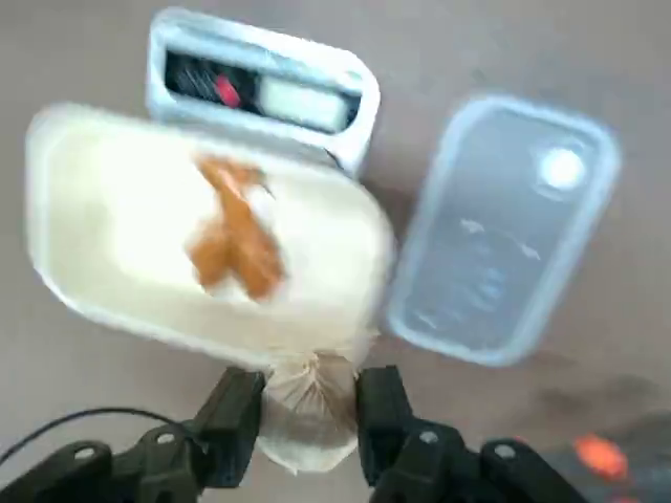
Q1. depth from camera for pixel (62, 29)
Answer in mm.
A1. Roughly 284 millimetres

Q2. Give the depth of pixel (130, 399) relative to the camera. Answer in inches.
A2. Roughly 15.4 inches

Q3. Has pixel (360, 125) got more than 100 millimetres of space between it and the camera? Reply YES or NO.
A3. YES

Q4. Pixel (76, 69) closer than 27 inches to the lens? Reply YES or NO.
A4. YES

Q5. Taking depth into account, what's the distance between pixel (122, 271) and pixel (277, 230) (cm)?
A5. Roughly 11.4 centimetres

